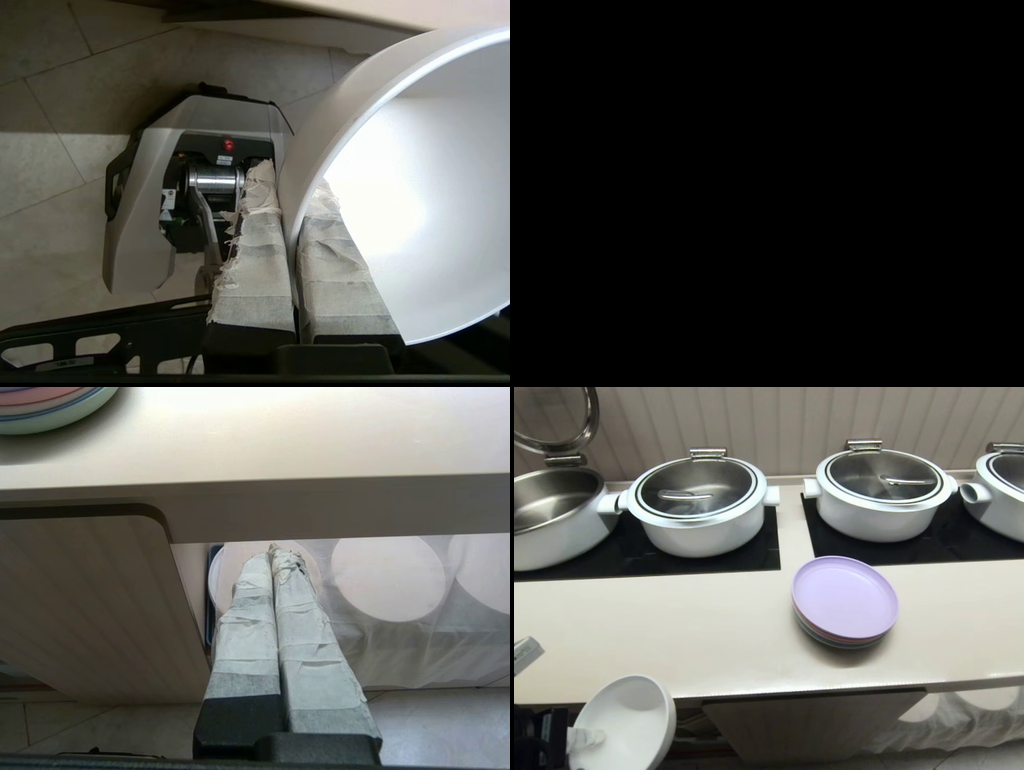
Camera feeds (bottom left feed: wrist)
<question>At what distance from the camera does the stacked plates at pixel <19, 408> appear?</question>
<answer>11.7 in</answer>
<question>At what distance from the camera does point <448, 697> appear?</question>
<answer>42.5 in</answer>
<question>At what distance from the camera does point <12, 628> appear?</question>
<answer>20.6 in</answer>
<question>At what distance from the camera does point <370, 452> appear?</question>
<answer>12.6 in</answer>
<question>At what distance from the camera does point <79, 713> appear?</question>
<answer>41.2 in</answer>
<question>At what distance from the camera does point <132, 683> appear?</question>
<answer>32.8 in</answer>
